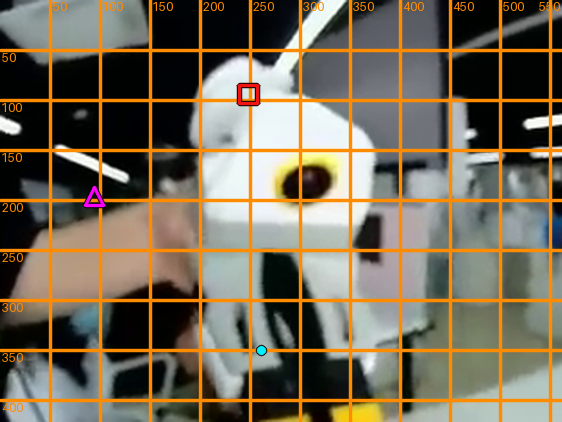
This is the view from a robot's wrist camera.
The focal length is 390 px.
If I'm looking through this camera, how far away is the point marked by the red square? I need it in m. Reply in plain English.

Along the camera's viewing axis, the point marked by the red square is 0.17 m out.

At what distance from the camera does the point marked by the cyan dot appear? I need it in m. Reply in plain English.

The camera is separated from the point marked by the cyan dot by 0.15 m.

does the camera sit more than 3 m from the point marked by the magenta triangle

yes

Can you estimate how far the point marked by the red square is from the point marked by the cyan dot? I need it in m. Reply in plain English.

The point marked by the cyan dot and the point marked by the red square sit about 0.11 m from each other.

